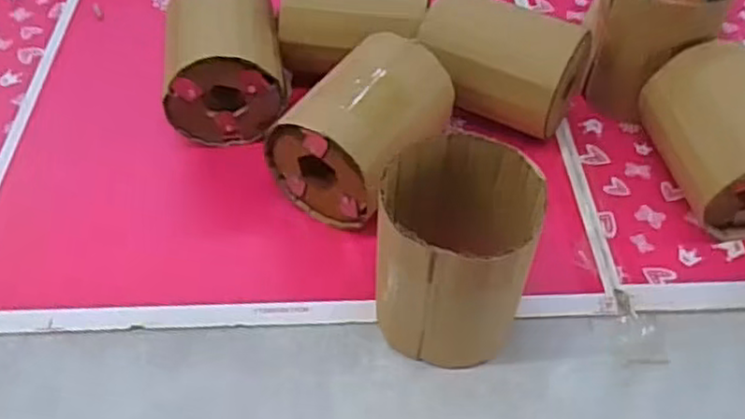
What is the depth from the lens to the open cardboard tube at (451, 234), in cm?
39.2
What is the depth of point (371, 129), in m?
0.428
